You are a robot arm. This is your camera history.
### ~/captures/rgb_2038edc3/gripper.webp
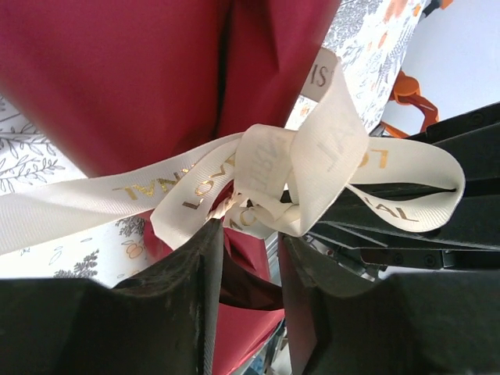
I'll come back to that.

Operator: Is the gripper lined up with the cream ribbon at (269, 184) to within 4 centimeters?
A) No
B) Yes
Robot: B
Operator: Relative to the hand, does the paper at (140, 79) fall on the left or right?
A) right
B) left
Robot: B
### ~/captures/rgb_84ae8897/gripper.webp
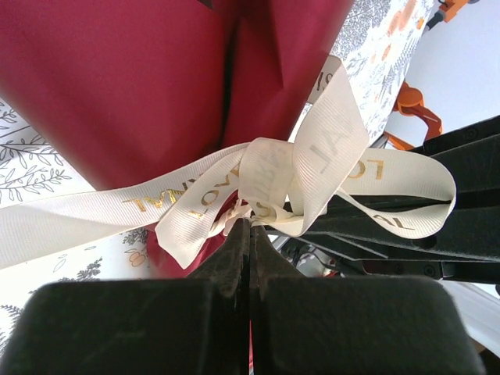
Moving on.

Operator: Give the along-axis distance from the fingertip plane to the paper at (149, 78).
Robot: 1.7 centimeters
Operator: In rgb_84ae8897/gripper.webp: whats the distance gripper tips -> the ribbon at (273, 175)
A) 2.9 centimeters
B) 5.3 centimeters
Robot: A
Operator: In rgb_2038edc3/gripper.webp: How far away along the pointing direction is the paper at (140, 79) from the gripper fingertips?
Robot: 1.6 centimeters
